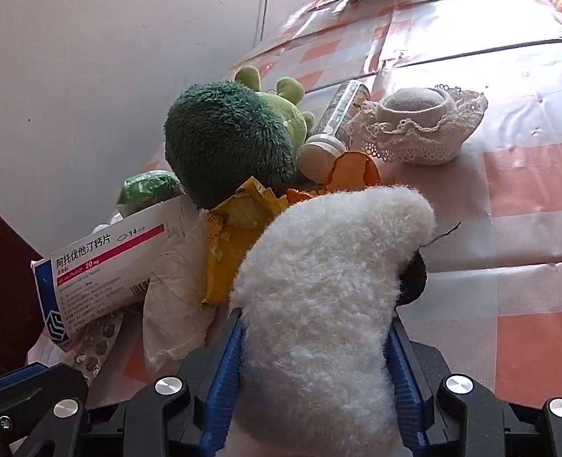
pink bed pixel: can't see any pink bed
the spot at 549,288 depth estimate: 12 cm
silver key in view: false
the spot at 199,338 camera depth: 18 cm
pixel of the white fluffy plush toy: 327,303
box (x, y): 108,268
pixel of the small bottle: 333,130
